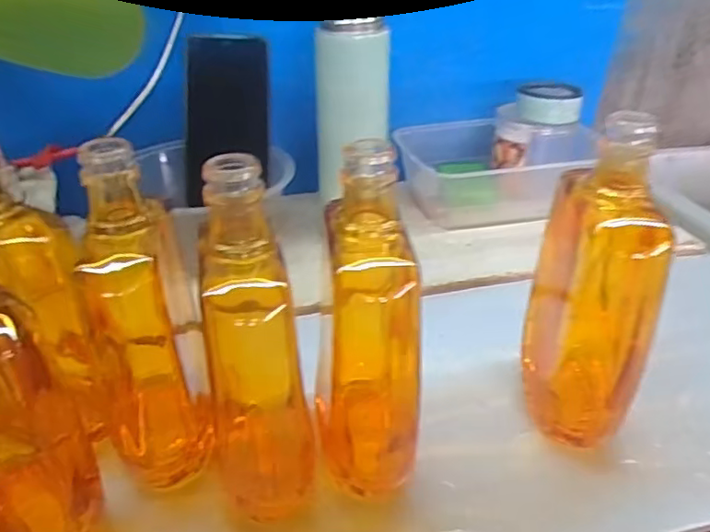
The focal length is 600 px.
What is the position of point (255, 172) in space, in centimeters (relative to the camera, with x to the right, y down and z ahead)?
(-4.6, -4.3, 27.4)

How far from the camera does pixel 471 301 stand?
1.600 ft

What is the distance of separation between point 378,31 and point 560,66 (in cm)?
29.9

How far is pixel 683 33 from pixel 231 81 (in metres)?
0.530

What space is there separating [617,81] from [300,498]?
0.601m

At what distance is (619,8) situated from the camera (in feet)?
2.185

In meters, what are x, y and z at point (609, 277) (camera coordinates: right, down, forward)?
(0.134, 0.006, 0.325)

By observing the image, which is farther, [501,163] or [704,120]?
[704,120]

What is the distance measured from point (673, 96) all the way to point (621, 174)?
0.521 meters

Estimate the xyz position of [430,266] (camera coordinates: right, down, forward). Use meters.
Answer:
(0.070, 0.001, 0.567)

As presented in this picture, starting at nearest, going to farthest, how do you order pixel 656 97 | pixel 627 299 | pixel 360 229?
pixel 360 229, pixel 627 299, pixel 656 97

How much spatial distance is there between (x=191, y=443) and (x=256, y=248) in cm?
14.4

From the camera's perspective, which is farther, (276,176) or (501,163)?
(501,163)

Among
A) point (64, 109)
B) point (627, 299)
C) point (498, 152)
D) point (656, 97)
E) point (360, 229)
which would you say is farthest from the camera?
point (656, 97)

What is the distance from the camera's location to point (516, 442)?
387 mm

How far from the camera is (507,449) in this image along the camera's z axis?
0.382 metres

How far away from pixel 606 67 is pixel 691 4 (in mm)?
111

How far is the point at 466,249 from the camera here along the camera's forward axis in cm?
58.4

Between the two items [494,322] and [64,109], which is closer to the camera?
[494,322]

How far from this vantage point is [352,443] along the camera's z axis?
0.364 metres

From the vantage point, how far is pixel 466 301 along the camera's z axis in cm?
48.7

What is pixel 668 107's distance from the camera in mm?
764

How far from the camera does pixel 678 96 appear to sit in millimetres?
759
